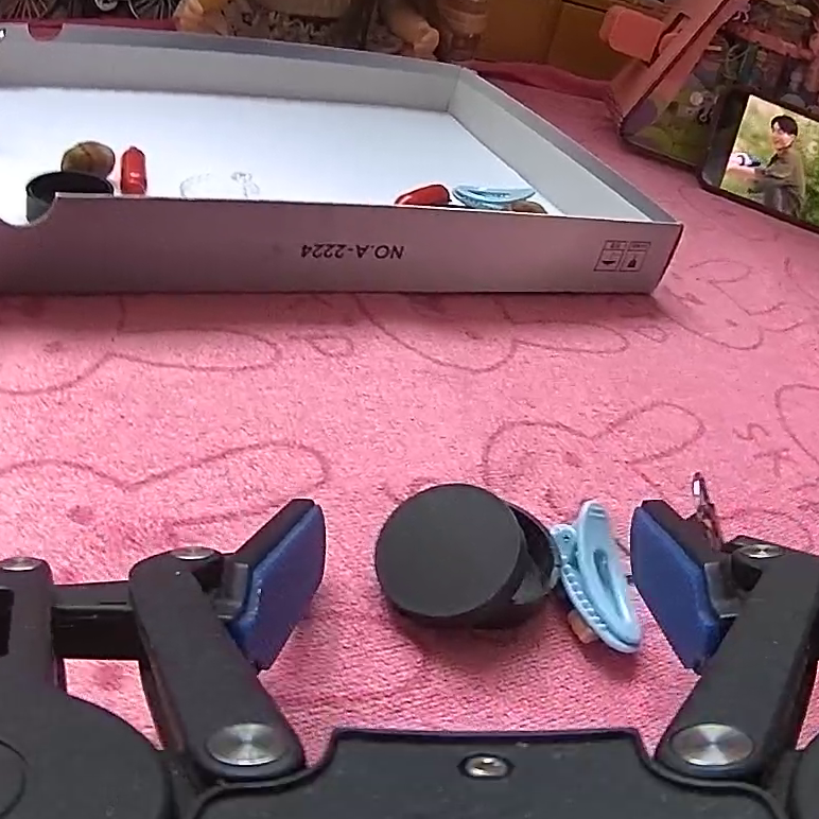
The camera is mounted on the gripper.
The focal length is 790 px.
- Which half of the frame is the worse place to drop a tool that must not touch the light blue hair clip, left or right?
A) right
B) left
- A)
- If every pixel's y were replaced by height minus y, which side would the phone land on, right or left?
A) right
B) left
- A)
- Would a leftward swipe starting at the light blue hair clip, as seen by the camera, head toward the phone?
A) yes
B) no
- B)
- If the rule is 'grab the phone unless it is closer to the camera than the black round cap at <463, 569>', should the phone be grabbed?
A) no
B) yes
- B)
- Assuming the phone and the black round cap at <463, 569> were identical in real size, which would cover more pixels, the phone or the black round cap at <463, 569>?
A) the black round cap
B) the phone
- A)
